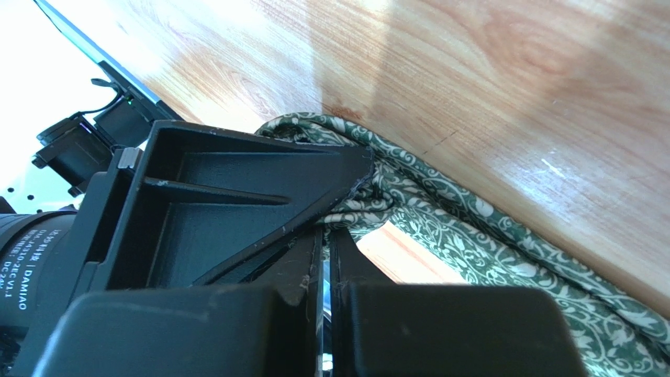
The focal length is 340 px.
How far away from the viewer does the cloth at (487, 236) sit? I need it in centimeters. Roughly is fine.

approximately 12cm

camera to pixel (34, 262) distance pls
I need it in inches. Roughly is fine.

approximately 5in

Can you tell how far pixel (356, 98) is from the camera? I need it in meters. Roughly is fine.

approximately 0.12m

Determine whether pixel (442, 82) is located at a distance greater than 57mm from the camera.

yes

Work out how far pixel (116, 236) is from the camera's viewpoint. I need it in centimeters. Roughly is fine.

approximately 10cm

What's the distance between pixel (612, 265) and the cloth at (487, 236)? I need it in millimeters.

approximately 34mm

